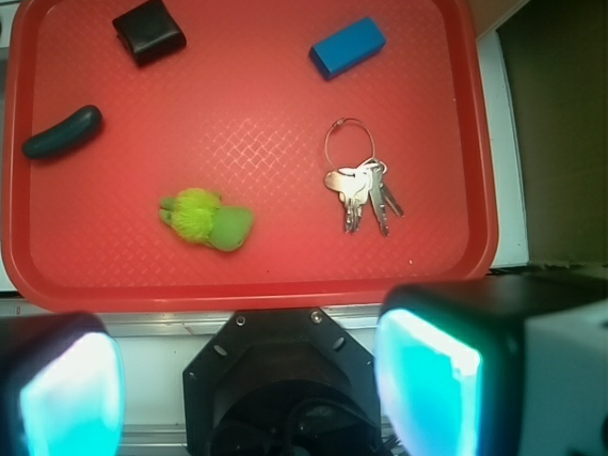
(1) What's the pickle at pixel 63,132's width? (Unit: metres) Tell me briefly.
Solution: A grasp on the pickle at pixel 63,132 requires a jaw opening of about 0.022 m.
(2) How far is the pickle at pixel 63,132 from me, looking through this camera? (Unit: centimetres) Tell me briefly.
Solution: Seen from the camera, the pickle at pixel 63,132 lies at a depth of 27.6 cm.
